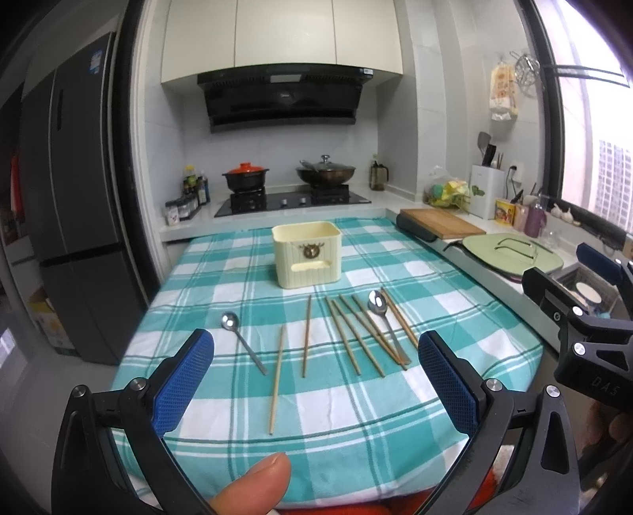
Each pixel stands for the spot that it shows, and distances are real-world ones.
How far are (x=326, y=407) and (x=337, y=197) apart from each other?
1.057 metres

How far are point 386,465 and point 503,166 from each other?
121.4 centimetres

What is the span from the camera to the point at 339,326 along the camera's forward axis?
1.473ft

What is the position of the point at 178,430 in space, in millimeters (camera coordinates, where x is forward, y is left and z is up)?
(239, 189, -232)

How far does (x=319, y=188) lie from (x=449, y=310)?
0.927m

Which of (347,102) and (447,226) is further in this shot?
(347,102)

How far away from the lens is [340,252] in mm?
579

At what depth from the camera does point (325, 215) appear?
1013mm

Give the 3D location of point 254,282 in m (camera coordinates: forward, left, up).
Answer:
(0.613, 0.155, -0.052)

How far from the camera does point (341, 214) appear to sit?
102.3 centimetres

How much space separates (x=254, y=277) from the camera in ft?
2.089

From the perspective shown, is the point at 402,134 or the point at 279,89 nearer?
the point at 279,89

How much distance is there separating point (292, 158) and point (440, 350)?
1493 millimetres

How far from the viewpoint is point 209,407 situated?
0.938ft

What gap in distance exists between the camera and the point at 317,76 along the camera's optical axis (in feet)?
3.179

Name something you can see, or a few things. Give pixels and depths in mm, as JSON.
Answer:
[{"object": "cream utensil box", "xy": [306, 253], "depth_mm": 550}, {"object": "teal checked tablecloth", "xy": [336, 415], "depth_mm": 280}, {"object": "large steel spoon", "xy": [385, 323], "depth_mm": 453}, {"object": "small steel spoon", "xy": [241, 340], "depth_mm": 420}]

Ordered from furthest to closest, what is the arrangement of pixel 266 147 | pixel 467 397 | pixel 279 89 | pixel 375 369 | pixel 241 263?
1. pixel 266 147
2. pixel 279 89
3. pixel 241 263
4. pixel 375 369
5. pixel 467 397

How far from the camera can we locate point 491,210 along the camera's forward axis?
34.88 inches
